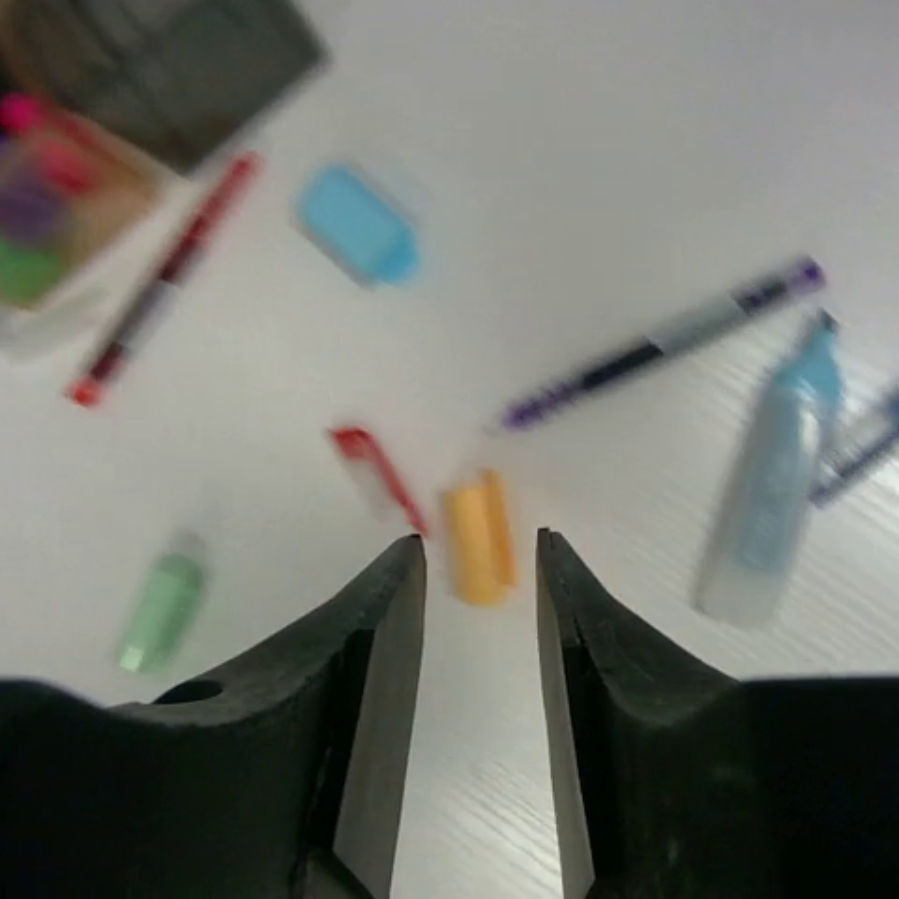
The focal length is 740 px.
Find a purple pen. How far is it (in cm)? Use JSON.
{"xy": [662, 341], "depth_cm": 25.2}
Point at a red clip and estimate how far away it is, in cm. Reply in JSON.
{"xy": [386, 474], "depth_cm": 26.2}
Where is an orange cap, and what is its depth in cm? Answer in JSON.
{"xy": [478, 540], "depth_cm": 24.2}
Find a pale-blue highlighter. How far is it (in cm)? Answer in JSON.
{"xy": [765, 484], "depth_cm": 24.0}
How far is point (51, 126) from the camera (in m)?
0.220
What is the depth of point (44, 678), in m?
0.278
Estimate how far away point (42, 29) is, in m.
0.240
